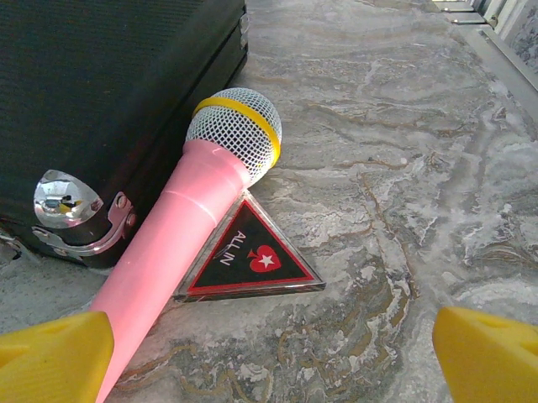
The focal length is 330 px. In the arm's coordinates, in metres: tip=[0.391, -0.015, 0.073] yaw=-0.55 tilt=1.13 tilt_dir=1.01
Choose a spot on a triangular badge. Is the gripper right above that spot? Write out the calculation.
Triangular badge: at (248, 256)
Going straight down, the gripper lands at: (273, 372)
Offset right in the image ≈ -0.011 m
Offset up in the image ≈ 0.050 m
Image right, in the arm's axes = (cos(yaw), sin(yaw)) = (cos(-0.55), sin(-0.55)) = (0.853, -0.523)
Image up, in the arm's axes = (-sin(yaw), cos(yaw)) = (0.523, 0.853)
Move = offset right × image right + offset up × image up = -0.011 × (0.853, -0.523) + 0.050 × (0.523, 0.853) = (0.017, 0.048) m
Target = tip + move = (0.391, -0.015) + (0.017, 0.048) = (0.408, 0.033) m
Length of the move = √(0.017² + 0.048²) = 0.051 m
Lined up (within 0.02 m)? 0.051 ≥ 0.02, so no
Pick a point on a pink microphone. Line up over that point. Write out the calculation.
Pink microphone: at (181, 243)
Going straight down, the gripper lands at: (273, 372)
Offset right in the image ≈ -0.039 m
Offset up in the image ≈ 0.045 m
Image right, in the arm's axes = (cos(yaw), sin(yaw)) = (cos(-0.55), sin(-0.55)) = (0.853, -0.523)
Image up, in the arm's axes = (-sin(yaw), cos(yaw)) = (0.523, 0.853)
Move = offset right × image right + offset up × image up = -0.039 × (0.853, -0.523) + 0.045 × (0.523, 0.853) = (-0.010, 0.059) m
Target = tip + move = (0.391, -0.015) + (-0.010, 0.059) = (0.381, 0.044) m
Length of the move = √((-0.010)² + 0.059²) = 0.060 m
Lined up to begin with (within 0.02 m)? 0.060 ≥ 0.02, so no
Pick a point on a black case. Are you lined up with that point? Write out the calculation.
Black case: at (92, 92)
Going straight down, the gripper lands at: (273, 372)
Offset right in the image ≈ -0.079 m
Offset up in the image ≈ 0.100 m
Image right, in the arm's axes = (cos(yaw), sin(yaw)) = (cos(-0.55), sin(-0.55)) = (0.853, -0.523)
Image up, in the arm's axes = (-sin(yaw), cos(yaw)) = (0.523, 0.853)
Move = offset right × image right + offset up × image up = -0.079 × (0.853, -0.523) + 0.100 × (0.523, 0.853) = (-0.015, 0.127) m
Target = tip + move = (0.391, -0.015) + (-0.015, 0.127) = (0.376, 0.112) m
Length of the move = √((-0.015)² + 0.127²) = 0.128 m
Lined up (within 0.02 m)? 0.128 ≥ 0.02, so no
